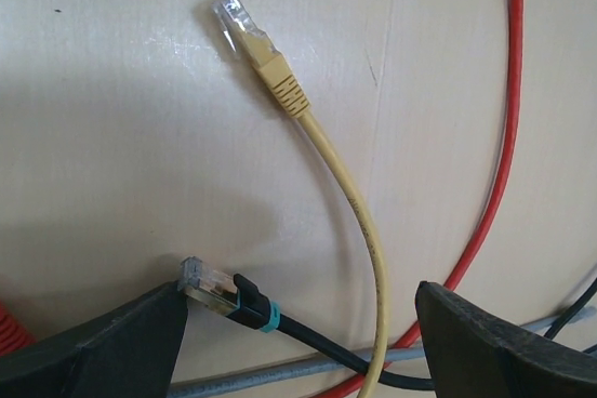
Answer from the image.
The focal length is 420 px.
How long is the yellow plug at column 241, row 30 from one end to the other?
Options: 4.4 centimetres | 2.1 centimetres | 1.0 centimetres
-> 4.4 centimetres
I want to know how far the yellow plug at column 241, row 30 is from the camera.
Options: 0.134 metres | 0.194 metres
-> 0.134 metres
